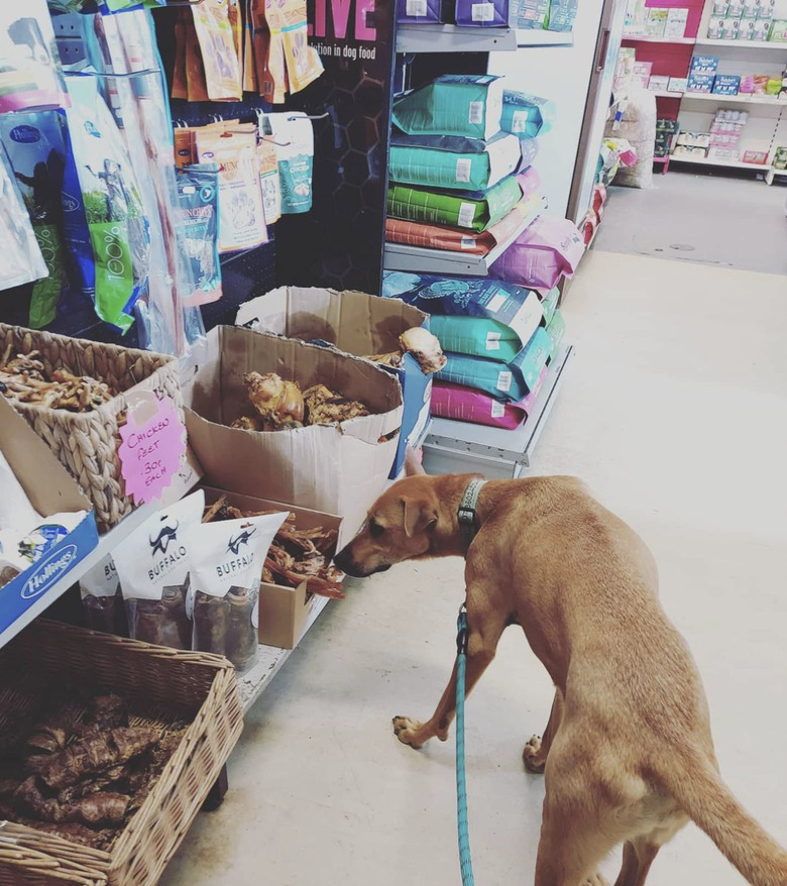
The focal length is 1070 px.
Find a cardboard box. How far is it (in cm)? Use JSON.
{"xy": [299, 451], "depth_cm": 174.9}
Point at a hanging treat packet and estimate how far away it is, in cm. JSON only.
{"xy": [103, 208], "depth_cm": 151.0}
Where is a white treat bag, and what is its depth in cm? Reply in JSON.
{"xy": [229, 584], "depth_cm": 162.1}
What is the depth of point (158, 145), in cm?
162.7
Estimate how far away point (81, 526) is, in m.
1.282
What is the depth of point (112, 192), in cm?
151.6
